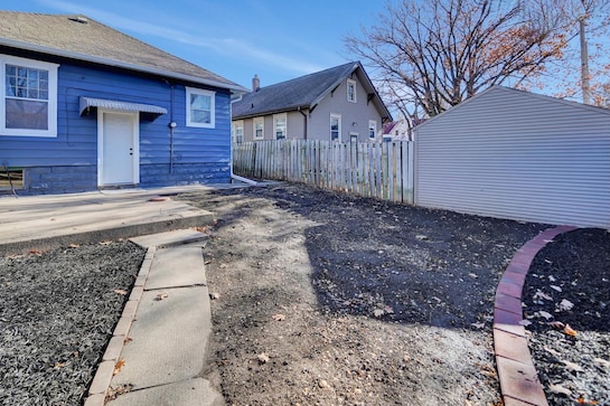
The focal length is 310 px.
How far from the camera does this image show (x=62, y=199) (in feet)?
20.2

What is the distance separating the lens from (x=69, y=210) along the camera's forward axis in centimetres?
499

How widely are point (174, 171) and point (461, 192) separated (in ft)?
24.3

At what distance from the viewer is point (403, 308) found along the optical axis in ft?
8.48

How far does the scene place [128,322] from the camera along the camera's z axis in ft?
7.05

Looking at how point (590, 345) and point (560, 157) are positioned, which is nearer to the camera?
point (590, 345)

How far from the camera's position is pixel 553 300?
2795 mm

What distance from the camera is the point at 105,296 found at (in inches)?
99.1

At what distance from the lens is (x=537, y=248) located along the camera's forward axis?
13.8ft

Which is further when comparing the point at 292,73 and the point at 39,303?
the point at 292,73

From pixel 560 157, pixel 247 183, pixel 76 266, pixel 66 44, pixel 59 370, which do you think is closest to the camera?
pixel 59 370

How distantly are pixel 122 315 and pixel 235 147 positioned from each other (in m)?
11.9

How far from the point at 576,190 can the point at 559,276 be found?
289cm

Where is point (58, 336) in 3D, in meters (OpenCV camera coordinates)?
(-1.56, 0.84, 1.99)

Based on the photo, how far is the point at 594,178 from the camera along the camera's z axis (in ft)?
16.7

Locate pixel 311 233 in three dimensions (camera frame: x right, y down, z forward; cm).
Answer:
(10, 45, 474)

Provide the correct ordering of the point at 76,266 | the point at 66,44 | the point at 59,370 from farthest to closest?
the point at 66,44 → the point at 76,266 → the point at 59,370

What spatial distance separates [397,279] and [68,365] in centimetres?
264

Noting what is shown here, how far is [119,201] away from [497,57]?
49.7ft

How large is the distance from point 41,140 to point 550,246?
31.1 feet

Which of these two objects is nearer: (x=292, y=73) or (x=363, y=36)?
(x=363, y=36)

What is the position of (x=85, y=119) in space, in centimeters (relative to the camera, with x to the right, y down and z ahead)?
(-516, -198, 723)

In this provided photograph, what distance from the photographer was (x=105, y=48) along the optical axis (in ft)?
25.5
